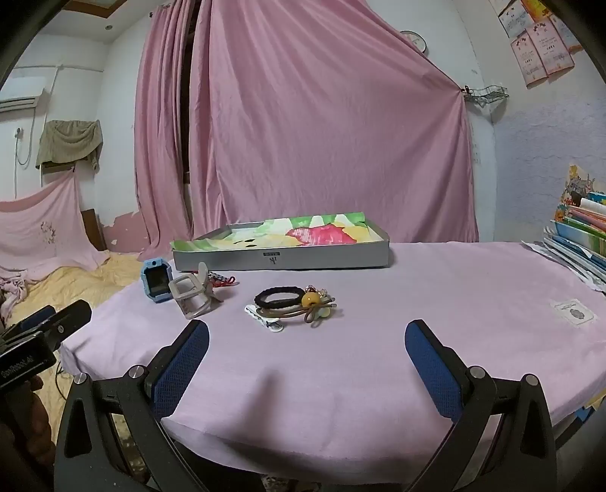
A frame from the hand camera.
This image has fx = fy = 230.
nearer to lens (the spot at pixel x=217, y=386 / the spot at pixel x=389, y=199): The spot at pixel x=217, y=386
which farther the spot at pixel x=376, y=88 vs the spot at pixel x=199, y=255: The spot at pixel x=376, y=88
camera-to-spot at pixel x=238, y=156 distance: 1106 millimetres
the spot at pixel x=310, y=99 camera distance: 1024 millimetres
